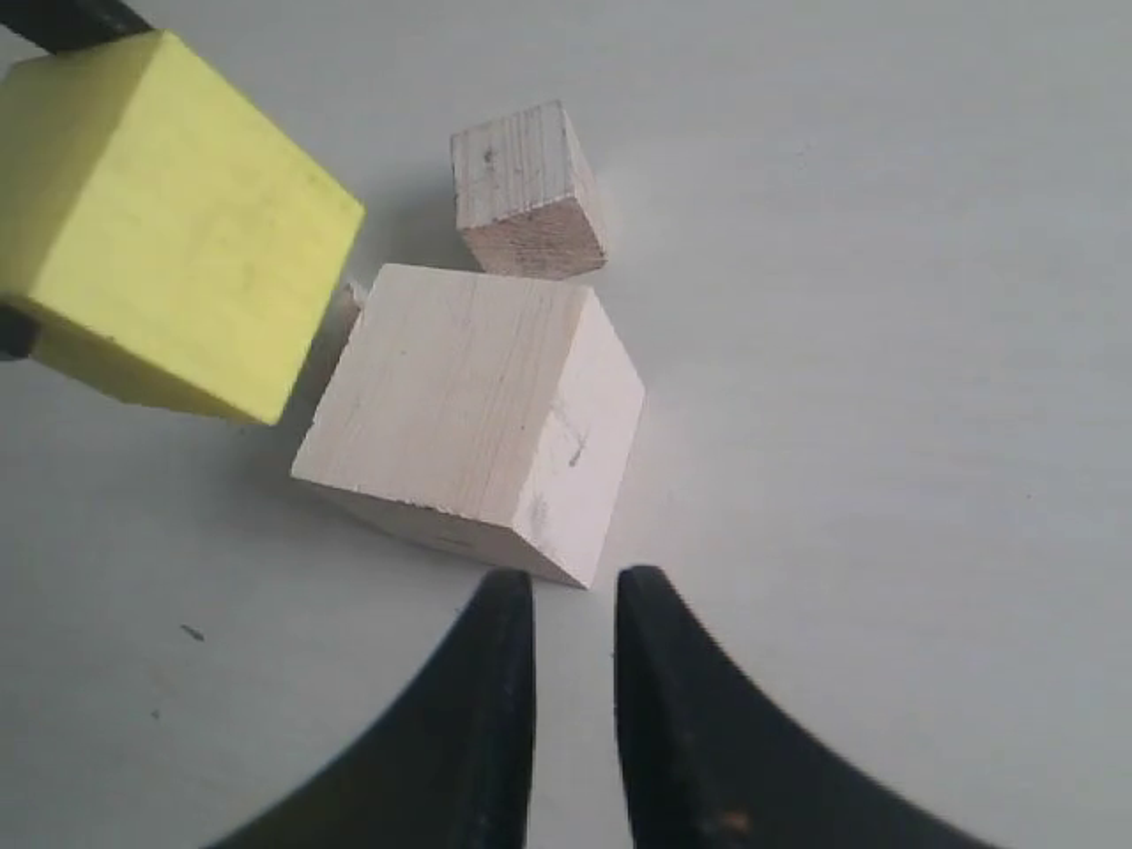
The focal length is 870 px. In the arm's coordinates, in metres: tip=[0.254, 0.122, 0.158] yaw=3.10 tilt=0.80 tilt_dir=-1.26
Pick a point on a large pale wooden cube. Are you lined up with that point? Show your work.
Large pale wooden cube: pixel (473, 428)
Spot straight below the gripper: (745, 699)
Error right in the picture ~ -0.067 m
Error up in the picture ~ 0.073 m
Picture right, in the arm's axes = (cos(yaw), sin(yaw)) = (cos(3.10), sin(3.10)) = (-0.999, 0.042)
Picture up, in the arm's axes = (-sin(yaw), cos(yaw)) = (-0.042, -0.999)
Move = error right * picture right + error up * picture up = -0.067 * (-0.999, 0.042) + 0.073 * (-0.042, -0.999) = (0.064, -0.076) m
Goal = tip + move = (0.254, 0.122) + (0.064, -0.076) = (0.318, 0.046) m
Distance to move = sqrt(0.064**2 + (-0.076)**2) = 0.099 m
Lined up (within 0.02 m)? 0.099 >= 0.02, so no
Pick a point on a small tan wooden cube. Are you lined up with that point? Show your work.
Small tan wooden cube: pixel (527, 204)
Spot straight below the gripper: (745, 699)
Error right in the picture ~ -0.064 m
Error up in the picture ~ 0.176 m
Picture right, in the arm's axes = (cos(yaw), sin(yaw)) = (cos(3.10), sin(3.10)) = (-0.999, 0.042)
Picture up, in the arm's axes = (-sin(yaw), cos(yaw)) = (-0.042, -0.999)
Move = error right * picture right + error up * picture up = -0.064 * (-0.999, 0.042) + 0.176 * (-0.042, -0.999) = (0.057, -0.179) m
Goal = tip + move = (0.254, 0.122) + (0.057, -0.179) = (0.311, -0.057) m
Distance to move = sqrt(0.057**2 + (-0.179)**2) = 0.188 m
Lined up (within 0.02 m)? 0.188 >= 0.02, so no
